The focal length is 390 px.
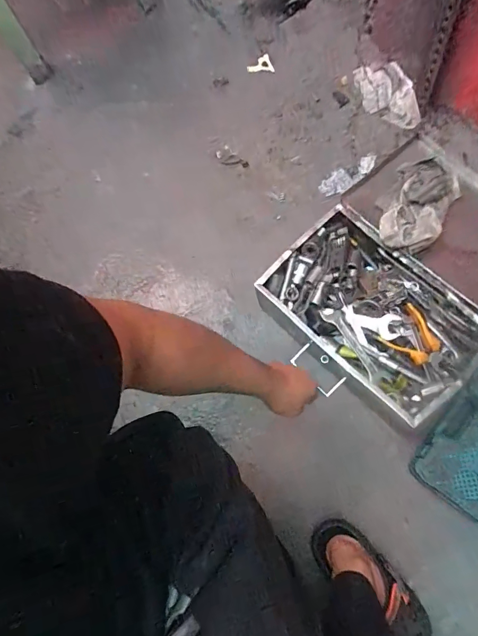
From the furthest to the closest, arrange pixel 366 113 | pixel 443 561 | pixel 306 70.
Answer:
pixel 306 70
pixel 366 113
pixel 443 561

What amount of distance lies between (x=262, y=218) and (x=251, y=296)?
0.654 ft

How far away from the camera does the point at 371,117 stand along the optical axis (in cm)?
94.8

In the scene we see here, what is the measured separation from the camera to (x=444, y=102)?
89.3 centimetres

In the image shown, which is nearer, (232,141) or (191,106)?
(232,141)

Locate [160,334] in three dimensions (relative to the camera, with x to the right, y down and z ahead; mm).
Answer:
(-70, 19, 374)

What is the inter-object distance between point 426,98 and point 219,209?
53.5 cm

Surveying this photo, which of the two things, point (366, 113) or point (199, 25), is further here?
point (199, 25)

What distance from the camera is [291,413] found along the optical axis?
0.56 meters

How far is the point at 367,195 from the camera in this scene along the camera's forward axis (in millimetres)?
793

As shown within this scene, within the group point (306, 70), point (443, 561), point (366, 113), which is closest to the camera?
point (443, 561)

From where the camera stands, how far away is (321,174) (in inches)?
37.36

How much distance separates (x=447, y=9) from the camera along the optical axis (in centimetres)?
79.6

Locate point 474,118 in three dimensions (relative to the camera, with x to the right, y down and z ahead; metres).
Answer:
(0.516, -0.425, 0.851)

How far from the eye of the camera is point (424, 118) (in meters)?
0.93

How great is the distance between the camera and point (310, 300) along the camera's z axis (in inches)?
29.03

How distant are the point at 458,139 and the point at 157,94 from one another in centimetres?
78.7

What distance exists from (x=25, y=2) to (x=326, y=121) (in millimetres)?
816

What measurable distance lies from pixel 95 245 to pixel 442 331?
834 mm

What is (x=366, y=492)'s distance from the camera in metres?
0.67

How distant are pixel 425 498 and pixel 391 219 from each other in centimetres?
51.7

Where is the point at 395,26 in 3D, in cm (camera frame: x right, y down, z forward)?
(36.1, -64.1, 93.6)

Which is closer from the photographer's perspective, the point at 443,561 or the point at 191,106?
the point at 443,561
